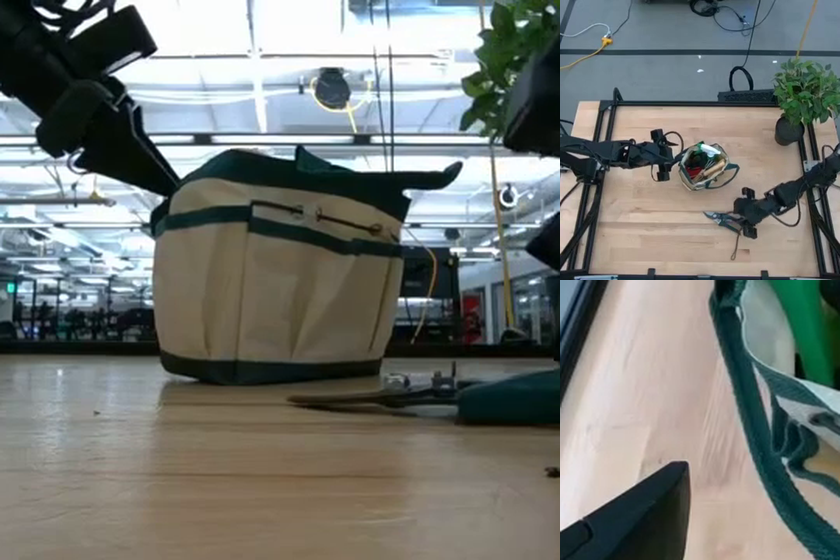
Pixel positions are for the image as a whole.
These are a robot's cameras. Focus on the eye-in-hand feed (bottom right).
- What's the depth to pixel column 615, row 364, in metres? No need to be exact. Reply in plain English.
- I'd say 0.42 meters.
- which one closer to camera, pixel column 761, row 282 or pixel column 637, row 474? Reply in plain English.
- Pixel column 761, row 282 is closer to the camera.
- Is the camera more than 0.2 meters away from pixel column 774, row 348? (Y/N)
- N
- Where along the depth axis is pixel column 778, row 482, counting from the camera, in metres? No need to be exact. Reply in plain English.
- Close to 0.15 meters.
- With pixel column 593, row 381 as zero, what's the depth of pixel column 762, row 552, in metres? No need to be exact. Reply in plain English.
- Looks like -0.15 meters.
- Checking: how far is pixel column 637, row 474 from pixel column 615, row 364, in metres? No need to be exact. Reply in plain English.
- About 0.12 meters apart.
